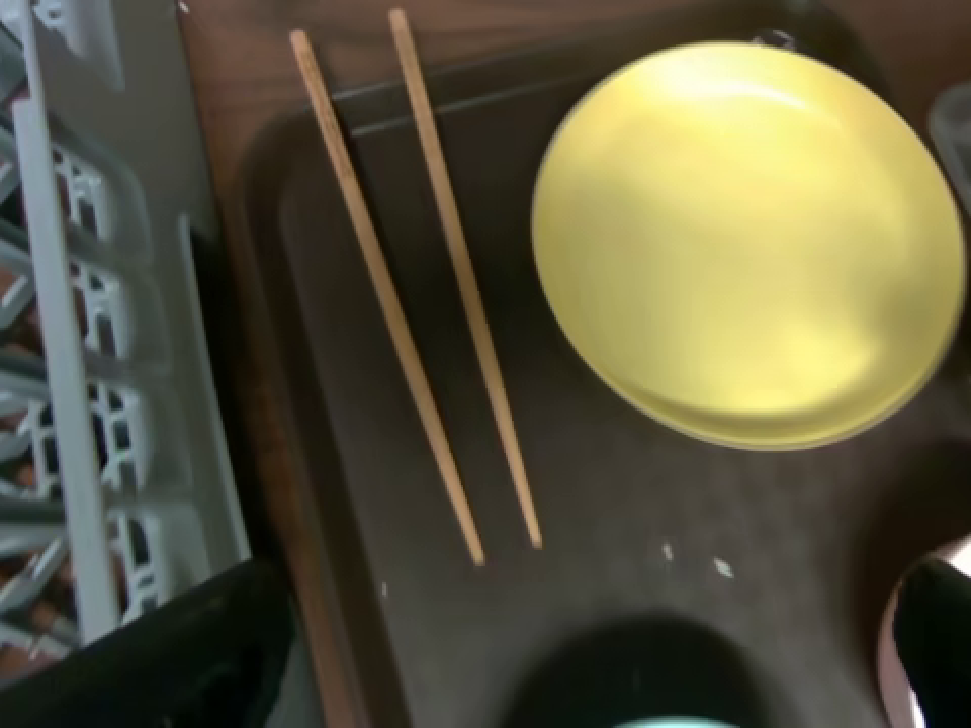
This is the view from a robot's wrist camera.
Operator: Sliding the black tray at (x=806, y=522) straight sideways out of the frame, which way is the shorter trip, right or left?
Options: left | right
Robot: right
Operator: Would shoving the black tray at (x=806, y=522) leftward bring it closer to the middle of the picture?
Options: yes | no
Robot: yes
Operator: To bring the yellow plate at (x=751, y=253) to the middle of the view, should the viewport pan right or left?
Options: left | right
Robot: right
